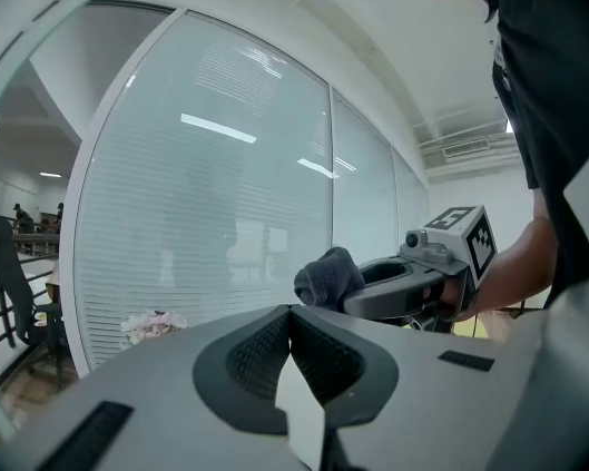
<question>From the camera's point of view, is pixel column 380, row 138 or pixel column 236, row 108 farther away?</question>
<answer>pixel column 380, row 138</answer>
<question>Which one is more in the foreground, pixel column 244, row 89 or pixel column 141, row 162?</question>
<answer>pixel column 141, row 162</answer>
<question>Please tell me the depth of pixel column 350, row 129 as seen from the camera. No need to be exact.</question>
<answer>around 1.06 meters</answer>
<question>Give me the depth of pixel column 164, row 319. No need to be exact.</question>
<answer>around 0.36 meters</answer>
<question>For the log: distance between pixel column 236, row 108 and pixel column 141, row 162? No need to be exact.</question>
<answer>around 0.44 meters</answer>
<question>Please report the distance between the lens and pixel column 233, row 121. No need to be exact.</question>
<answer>around 0.57 meters</answer>
